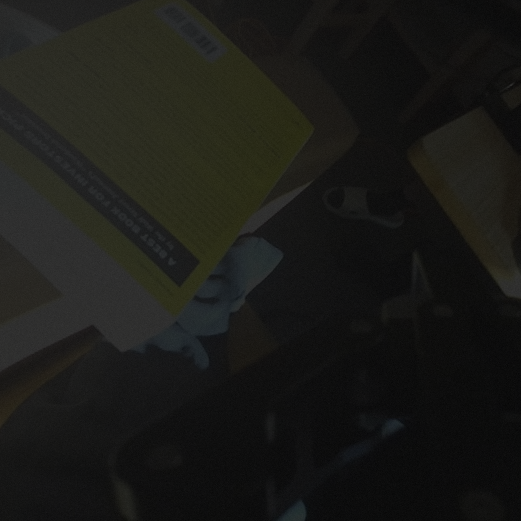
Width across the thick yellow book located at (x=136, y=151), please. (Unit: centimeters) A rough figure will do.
14 cm.
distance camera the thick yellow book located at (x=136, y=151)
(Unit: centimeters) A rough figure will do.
30 cm.
